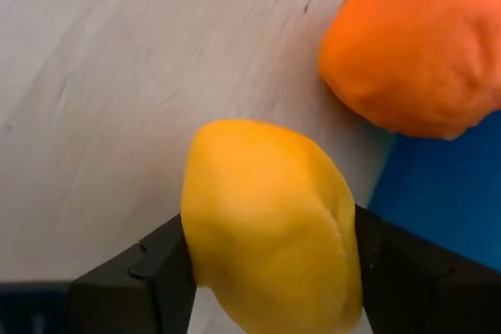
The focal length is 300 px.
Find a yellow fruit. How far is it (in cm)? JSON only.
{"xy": [269, 204], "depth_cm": 7.5}
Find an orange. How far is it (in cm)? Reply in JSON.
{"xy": [430, 63], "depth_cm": 9.1}
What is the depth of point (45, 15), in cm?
9.2
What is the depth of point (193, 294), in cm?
8.9
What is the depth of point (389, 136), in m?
0.145
